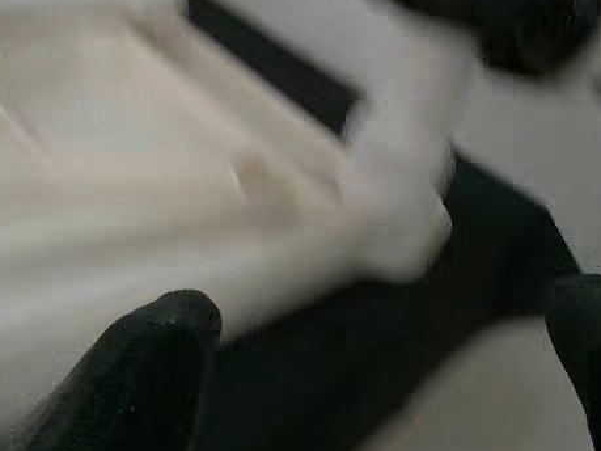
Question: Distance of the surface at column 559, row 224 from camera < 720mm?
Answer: yes

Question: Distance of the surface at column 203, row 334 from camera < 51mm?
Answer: no

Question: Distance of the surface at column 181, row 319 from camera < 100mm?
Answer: yes

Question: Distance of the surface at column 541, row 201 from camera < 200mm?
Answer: no

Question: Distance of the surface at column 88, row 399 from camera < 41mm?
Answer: no

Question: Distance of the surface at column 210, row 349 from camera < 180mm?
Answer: yes

